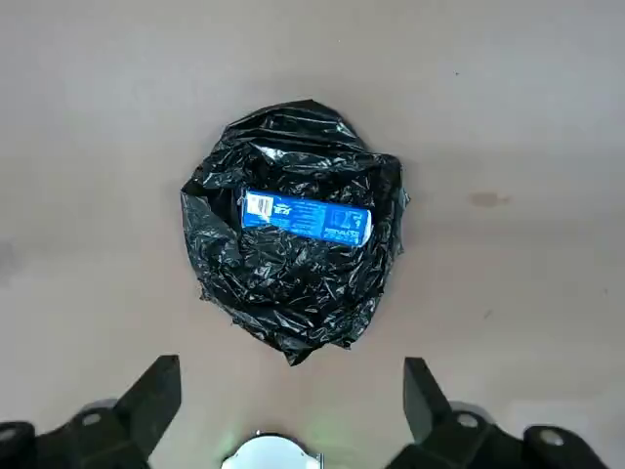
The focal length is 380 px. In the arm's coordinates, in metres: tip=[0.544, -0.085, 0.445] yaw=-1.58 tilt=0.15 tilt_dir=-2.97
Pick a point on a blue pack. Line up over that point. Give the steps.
Blue pack: at (306, 216)
Where the gripper would land: (305, 201)
Offset right in the picture ≈ 0.000 m
Offset up in the picture ≈ -0.021 m
Picture right, in the arm's axes = (cos(yaw), sin(yaw)) = (cos(-1.58), sin(-1.58)) = (-0.009, -1.000)
Picture up, in the arm's axes = (-sin(yaw), cos(yaw)) = (1.000, -0.009)
Move = offset right * picture right + offset up * picture up = 0.000 * (-0.009, -1.000) + (-0.021) * (1.000, -0.009) = (-0.021, 0.000) m
New position = tip + move = (0.544, -0.085) + (-0.021, 0.000) = (0.523, -0.085) m
Distance to move = sqrt((-0.021)^2 + 0.000^2) = 0.021 m
Lined up before the move (within 0.02 m)? 0.021 >= 0.02, so no
